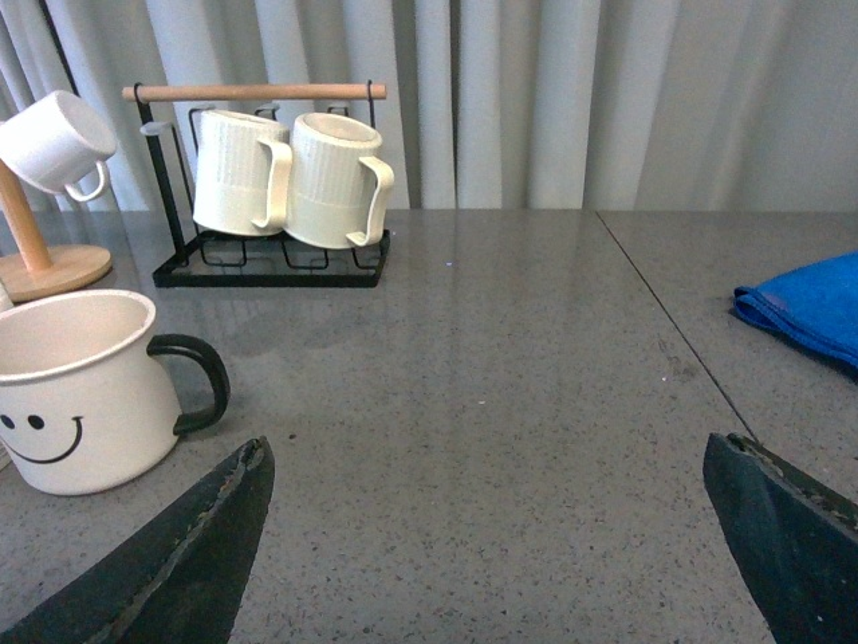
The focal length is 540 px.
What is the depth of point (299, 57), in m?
0.63
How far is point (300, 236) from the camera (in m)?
0.46
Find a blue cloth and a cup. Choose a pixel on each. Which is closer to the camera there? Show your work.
Blue cloth: pixel (805, 310), depth ≈ 41.8 cm
Cup: pixel (81, 389), depth ≈ 25.7 cm
Comparison: 25.7 < 41.8
Closer to the camera: cup
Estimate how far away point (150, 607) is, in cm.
6.4
